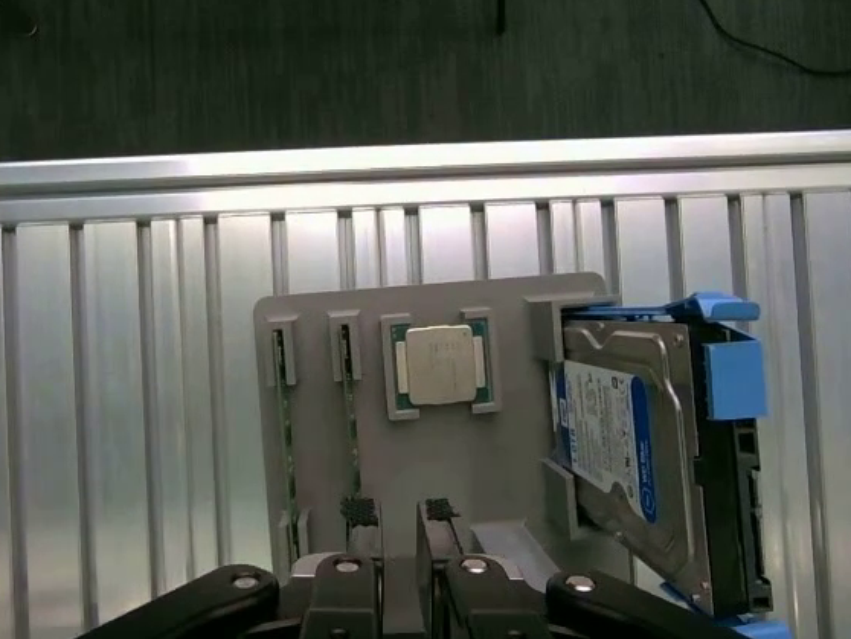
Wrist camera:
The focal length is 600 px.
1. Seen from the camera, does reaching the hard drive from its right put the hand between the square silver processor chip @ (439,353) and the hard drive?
no
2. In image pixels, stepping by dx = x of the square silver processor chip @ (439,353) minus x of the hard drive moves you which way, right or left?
left
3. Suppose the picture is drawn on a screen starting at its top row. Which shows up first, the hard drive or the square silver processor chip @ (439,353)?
the square silver processor chip
